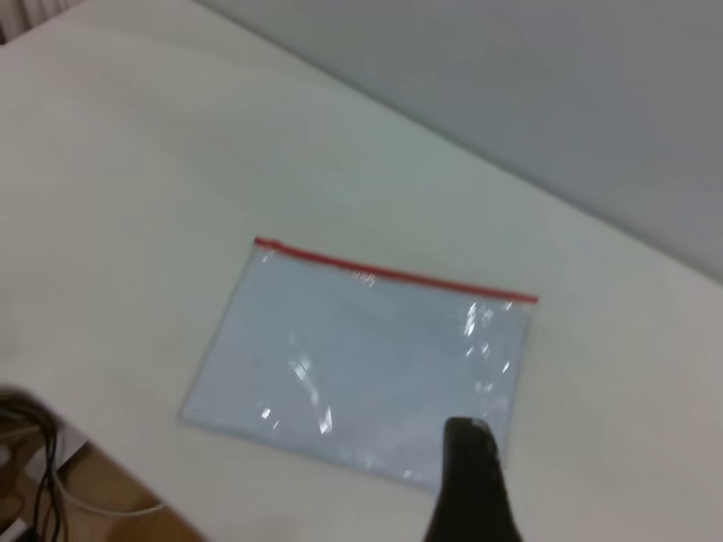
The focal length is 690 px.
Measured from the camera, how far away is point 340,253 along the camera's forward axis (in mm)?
796

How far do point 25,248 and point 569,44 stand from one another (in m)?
0.637

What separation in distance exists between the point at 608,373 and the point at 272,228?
40.4cm

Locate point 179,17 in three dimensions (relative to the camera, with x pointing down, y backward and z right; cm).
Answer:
(-38.6, -102.8, -26.1)

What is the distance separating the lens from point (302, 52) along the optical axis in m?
0.993

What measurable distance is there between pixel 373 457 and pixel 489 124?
45.1 cm

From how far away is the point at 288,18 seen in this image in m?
0.959

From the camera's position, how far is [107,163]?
2.826 ft

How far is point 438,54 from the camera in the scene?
84.2 centimetres

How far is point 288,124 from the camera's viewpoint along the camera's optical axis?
91.5 cm

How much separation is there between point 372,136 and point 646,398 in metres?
0.462

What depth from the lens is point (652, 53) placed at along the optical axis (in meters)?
0.679

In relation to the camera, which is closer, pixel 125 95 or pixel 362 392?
pixel 362 392

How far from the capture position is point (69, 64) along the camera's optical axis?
961 mm

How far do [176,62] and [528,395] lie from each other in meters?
0.659

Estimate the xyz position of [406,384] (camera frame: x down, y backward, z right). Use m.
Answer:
(0.110, -0.703, 0.052)

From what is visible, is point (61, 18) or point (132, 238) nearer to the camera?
point (132, 238)

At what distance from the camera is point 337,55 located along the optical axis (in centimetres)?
95.4

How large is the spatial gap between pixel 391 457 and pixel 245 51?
0.631 meters

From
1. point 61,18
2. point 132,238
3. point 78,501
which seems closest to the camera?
point 132,238

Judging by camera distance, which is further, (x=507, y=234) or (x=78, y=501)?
(x=78, y=501)

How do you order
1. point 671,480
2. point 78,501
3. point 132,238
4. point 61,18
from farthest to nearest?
point 78,501
point 61,18
point 132,238
point 671,480

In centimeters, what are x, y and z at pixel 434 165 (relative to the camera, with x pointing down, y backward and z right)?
(-14.4, -88.3, 10.2)
